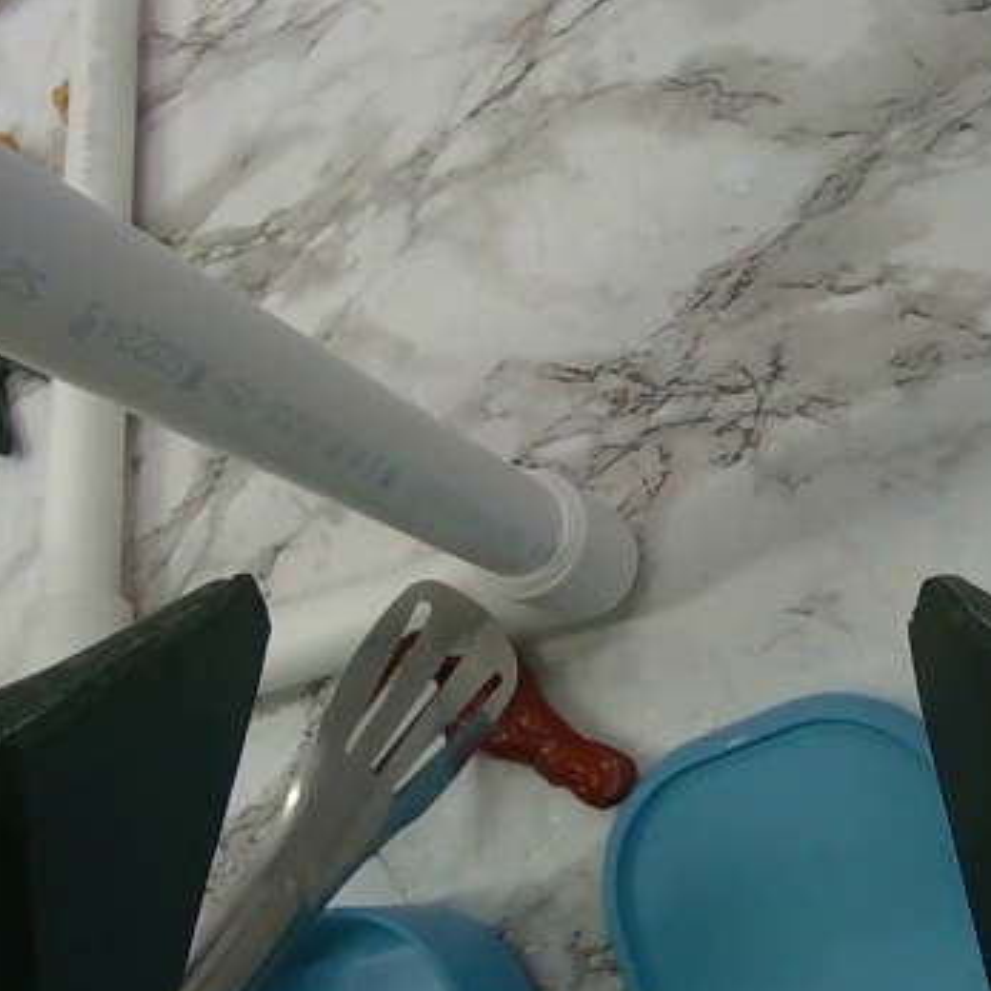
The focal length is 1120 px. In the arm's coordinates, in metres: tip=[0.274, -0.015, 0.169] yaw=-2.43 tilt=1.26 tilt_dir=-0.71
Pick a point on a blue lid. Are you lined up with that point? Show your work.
Blue lid: at (783, 895)
Spot straight below the gripper: (851, 729)
Offset right in the image ≈ -0.020 m
Offset up in the image ≈ -0.038 m
Image right, in the arm's axes = (cos(yaw), sin(yaw)) = (cos(-2.43), sin(-2.43)) = (-0.757, -0.653)
Image up, in the arm's axes = (-sin(yaw), cos(yaw)) = (0.653, -0.757)
Move = offset right · image right + offset up · image up = -0.020 · (-0.757, -0.653) + (-0.038) · (0.653, -0.757) = (-0.010, 0.042) m
Target = tip + move = (0.274, -0.015) + (-0.010, 0.042) = (0.264, 0.027) m
Length of the move = √((-0.010)² + 0.042²) = 0.043 m
Lined up (within 0.02 m)? 0.043 ≥ 0.02, so no
